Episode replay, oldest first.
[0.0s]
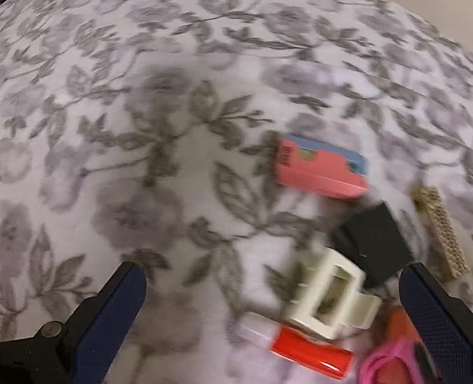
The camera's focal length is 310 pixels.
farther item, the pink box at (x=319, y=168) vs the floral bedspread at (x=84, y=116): the floral bedspread
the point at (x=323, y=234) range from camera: 219 mm
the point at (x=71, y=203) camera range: 224 mm
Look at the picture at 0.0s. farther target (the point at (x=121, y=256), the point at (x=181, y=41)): the point at (x=181, y=41)
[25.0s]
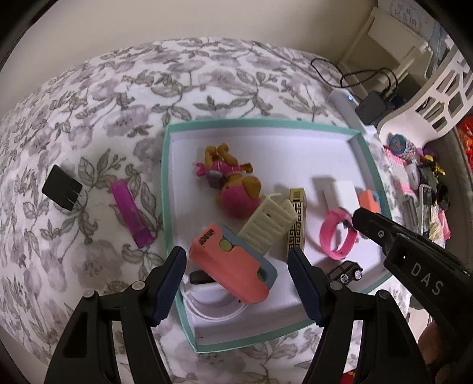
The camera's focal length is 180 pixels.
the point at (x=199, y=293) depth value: 163 mm
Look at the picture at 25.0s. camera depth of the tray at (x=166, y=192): 165 mm
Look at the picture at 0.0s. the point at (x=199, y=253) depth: 212 mm
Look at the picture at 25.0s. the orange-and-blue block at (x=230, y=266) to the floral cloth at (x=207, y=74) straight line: 300 mm
